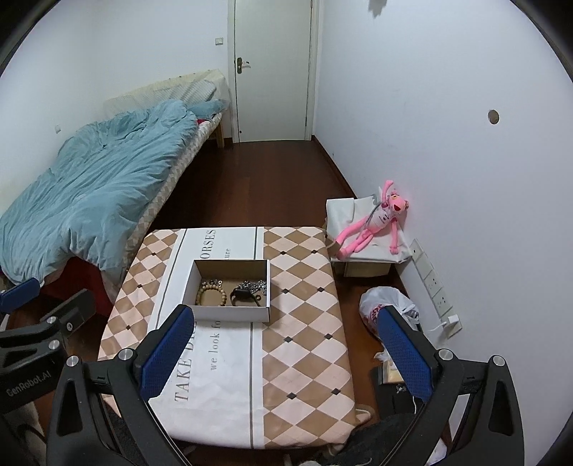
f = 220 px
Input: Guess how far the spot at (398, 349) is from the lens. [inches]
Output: Approximately 3.3 in.
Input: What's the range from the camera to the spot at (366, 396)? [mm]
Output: Approximately 664 mm.
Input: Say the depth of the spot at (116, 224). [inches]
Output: Approximately 20.9 in.
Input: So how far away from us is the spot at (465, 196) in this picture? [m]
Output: Approximately 0.526 m.
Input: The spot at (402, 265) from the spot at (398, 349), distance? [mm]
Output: Approximately 1008 mm.
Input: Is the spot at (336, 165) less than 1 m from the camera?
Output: No.
